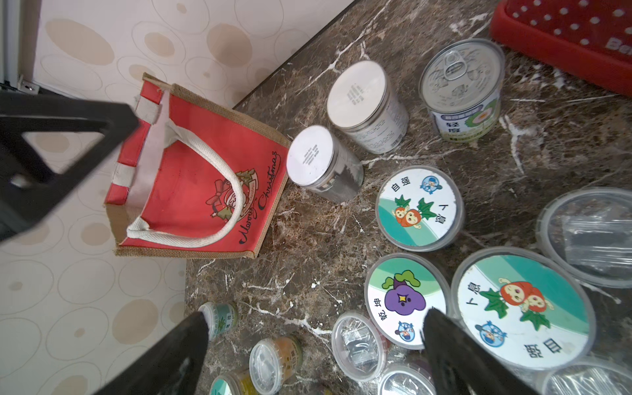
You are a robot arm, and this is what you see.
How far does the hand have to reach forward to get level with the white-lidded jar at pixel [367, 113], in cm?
roughly 21.7 centimeters

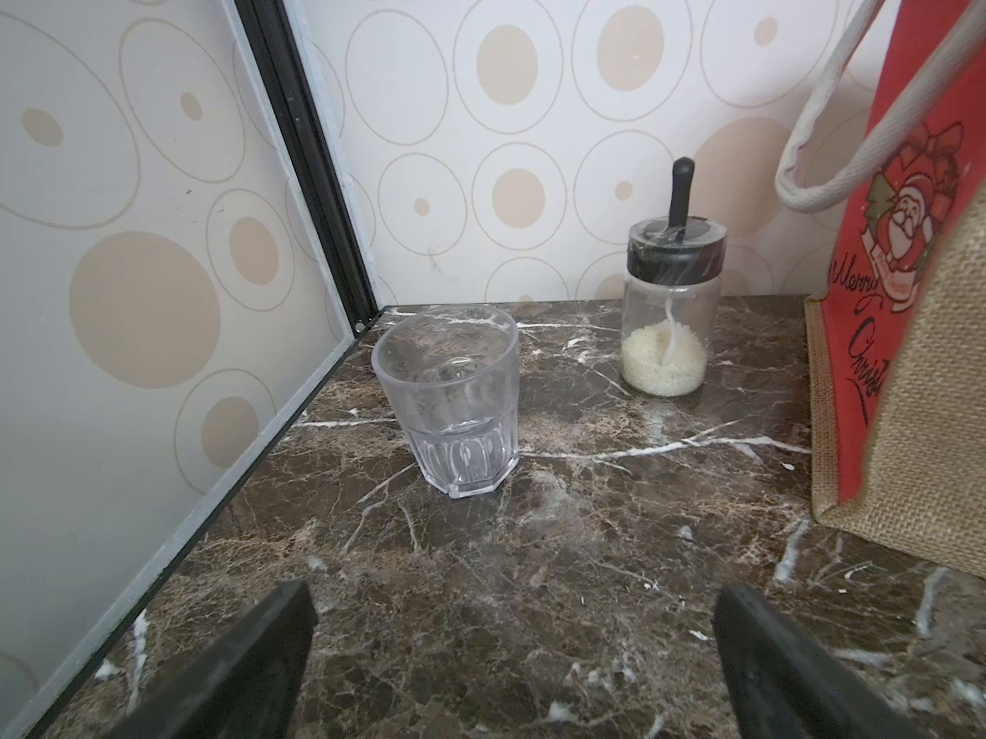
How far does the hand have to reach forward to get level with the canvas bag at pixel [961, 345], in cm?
roughly 7.9 centimeters

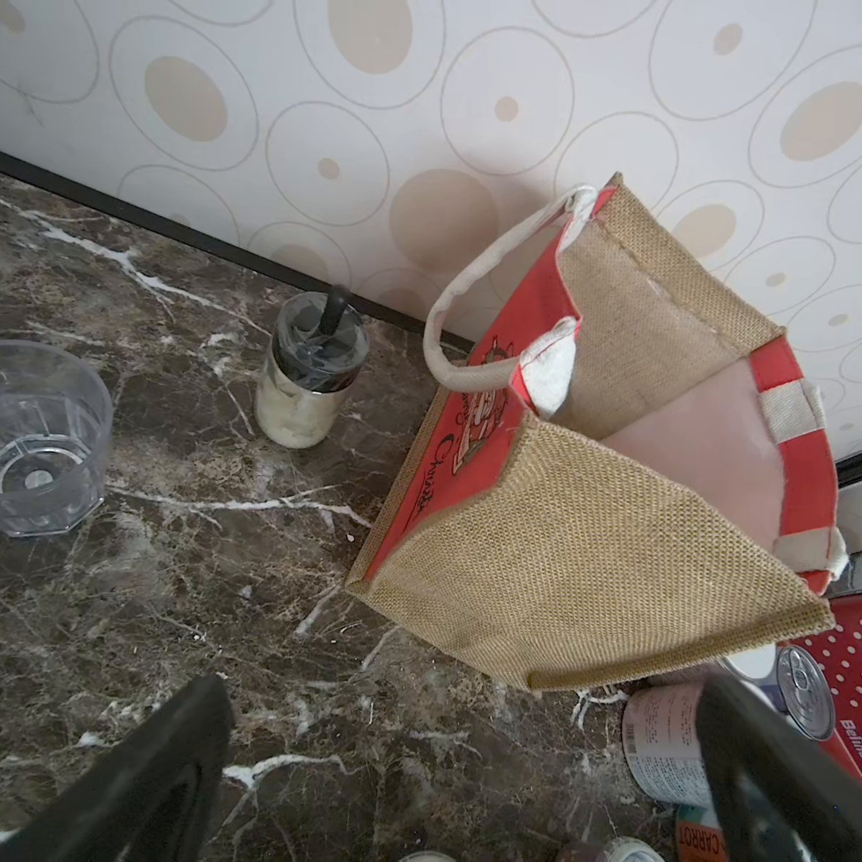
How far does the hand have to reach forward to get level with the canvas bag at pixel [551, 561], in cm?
roughly 14.8 centimeters

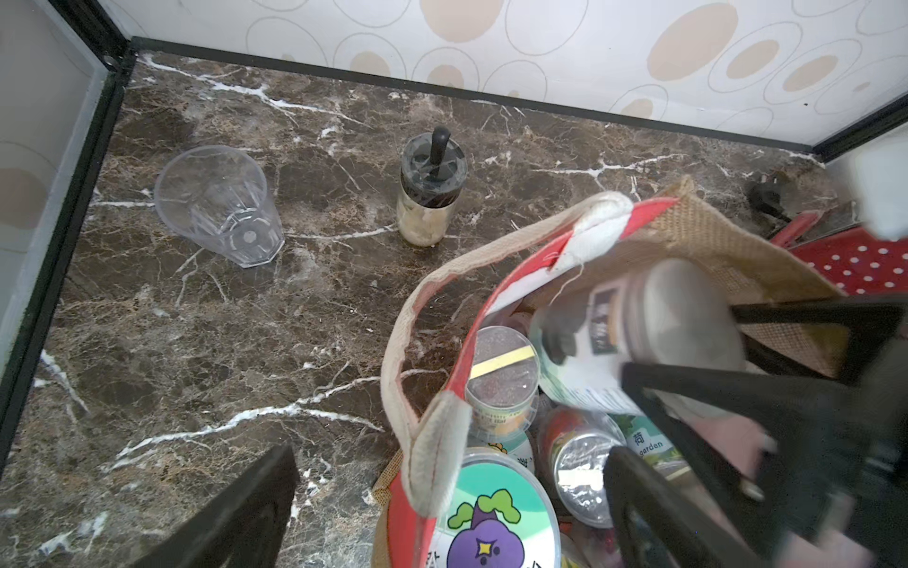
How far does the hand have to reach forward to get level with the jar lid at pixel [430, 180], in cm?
roughly 23.4 centimeters

